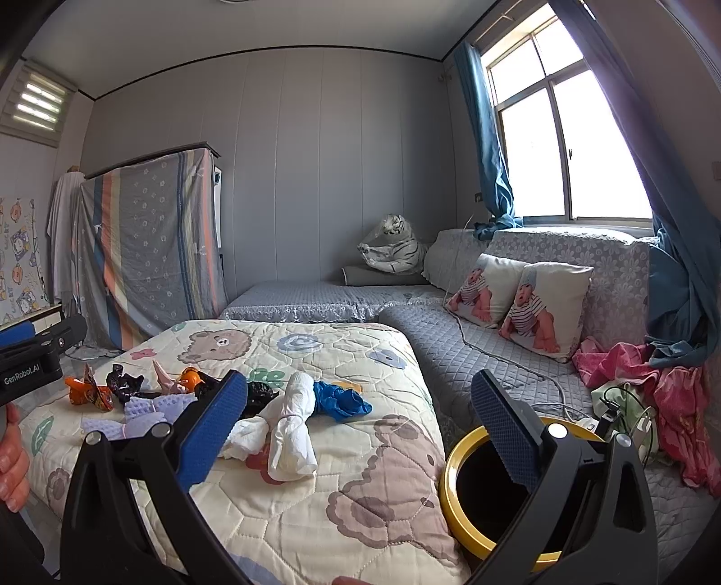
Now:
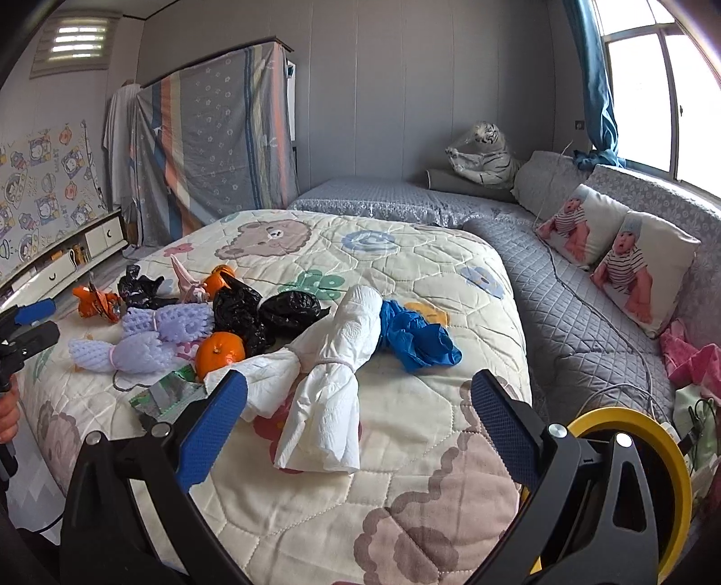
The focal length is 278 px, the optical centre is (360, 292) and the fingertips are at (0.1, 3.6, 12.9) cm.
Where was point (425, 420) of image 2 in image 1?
[353, 444]
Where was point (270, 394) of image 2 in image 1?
[254, 442]
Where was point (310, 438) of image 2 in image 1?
[286, 451]
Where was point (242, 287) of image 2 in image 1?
[215, 381]
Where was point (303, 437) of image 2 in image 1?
[282, 453]
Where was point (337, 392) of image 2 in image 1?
[297, 428]
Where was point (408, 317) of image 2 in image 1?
[332, 388]
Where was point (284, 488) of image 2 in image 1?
[274, 492]
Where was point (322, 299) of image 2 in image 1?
[272, 387]
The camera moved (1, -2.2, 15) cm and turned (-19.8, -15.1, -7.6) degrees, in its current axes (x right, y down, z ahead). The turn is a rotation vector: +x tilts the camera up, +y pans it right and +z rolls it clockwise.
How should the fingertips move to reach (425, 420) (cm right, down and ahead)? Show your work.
Match in image 1: (353, 444)
Lens distortion: too large to triangulate
Depth by eye ≈ 19.3 cm
Right of the camera ≈ 5.0 cm
Down from the camera ≈ 9.8 cm
From the fingertips = (right, down, depth) - fingertips = (5.0, 9.8, 19.3) - (0.1, 3.6, 12.9) = (4.9, 6.2, 6.4) cm
If I closed now, would that point be between the fingertips? no
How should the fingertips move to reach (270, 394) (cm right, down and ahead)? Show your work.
Match in image 1: (254, 442)
Lens distortion: too large to triangulate
Depth by eye ≈ 19.1 cm
Right of the camera ≈ -6.8 cm
Down from the camera ≈ 7.7 cm
From the fingertips = (right, down, depth) - fingertips = (-6.8, 7.7, 19.1) - (0.1, 3.6, 12.9) = (-6.9, 4.1, 6.2) cm
If I closed now, would that point be between the fingertips? no
